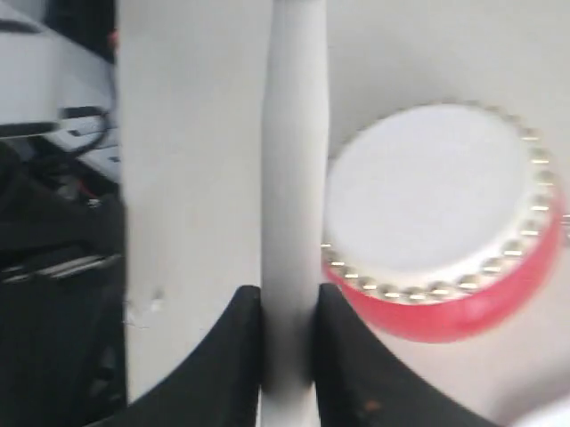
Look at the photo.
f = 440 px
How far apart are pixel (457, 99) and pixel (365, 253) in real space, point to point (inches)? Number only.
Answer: 8.5
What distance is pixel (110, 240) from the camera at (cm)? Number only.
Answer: 45.6
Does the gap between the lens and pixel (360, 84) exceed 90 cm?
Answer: no
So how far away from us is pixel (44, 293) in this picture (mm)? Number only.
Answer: 430
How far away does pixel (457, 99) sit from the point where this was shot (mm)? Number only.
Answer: 379
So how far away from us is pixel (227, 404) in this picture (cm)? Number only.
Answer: 6.6
